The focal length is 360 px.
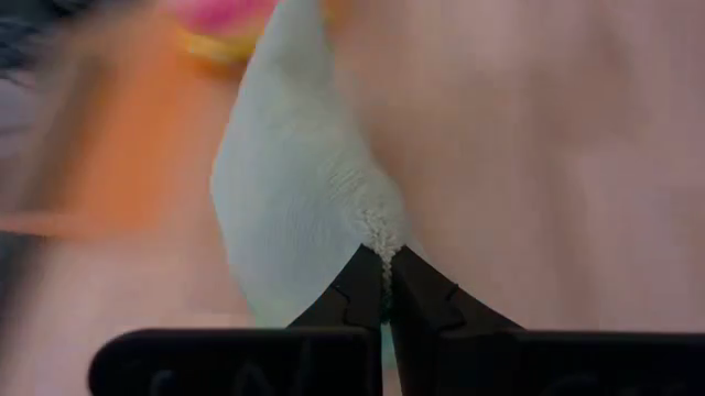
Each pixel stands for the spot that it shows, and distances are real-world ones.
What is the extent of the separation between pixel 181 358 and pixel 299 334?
0.01m

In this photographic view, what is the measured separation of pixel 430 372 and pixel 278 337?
3.9 cm

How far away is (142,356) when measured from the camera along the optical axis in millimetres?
36

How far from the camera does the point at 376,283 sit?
0.08m

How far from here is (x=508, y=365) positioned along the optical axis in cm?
3.8

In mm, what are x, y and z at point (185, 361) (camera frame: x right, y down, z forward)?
(-17, 16, 36)

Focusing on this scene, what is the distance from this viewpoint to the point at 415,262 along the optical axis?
0.294 feet

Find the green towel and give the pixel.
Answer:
[379, 233]

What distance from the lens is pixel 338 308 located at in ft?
0.21

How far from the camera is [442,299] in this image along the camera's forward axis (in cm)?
6.9

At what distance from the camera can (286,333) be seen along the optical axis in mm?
36

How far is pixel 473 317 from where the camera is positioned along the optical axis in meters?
0.06

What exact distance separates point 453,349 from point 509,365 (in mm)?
16

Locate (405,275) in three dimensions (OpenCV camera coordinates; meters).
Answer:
(0.011, 0.017, 0.081)

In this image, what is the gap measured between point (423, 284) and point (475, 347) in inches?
1.21
